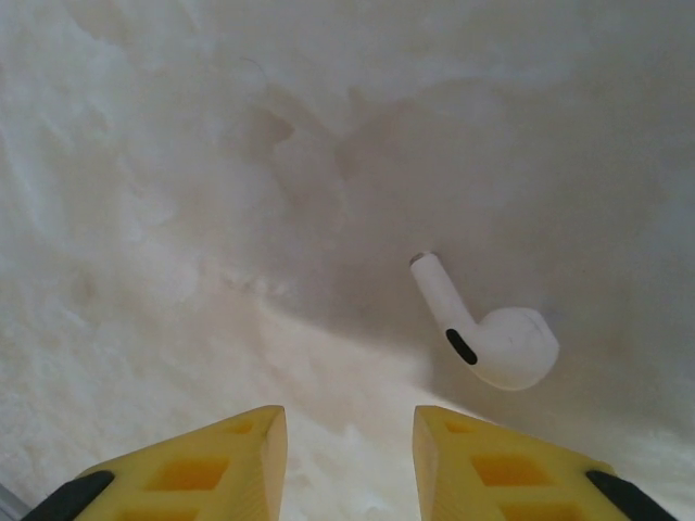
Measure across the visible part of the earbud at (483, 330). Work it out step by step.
Real size ≈ 2.9 cm
Edge pixels: (425, 298), (551, 369)
Size in the image = √((551 − 425)² + (369 − 298)²) = 145 px
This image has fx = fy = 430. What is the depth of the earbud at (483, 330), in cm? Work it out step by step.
Distance from the camera = focal length × real size ÷ size in the image = 430 × 2.9 ÷ 145 = 8.6 cm
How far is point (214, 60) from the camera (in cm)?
10.4
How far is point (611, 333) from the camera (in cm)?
8.0
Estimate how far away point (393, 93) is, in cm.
8.6
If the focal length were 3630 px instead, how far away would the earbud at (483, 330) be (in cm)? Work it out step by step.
Distance from the camera = focal length × real size ÷ size in the image = 3630 × 2.9 ÷ 145 = 72.6 cm
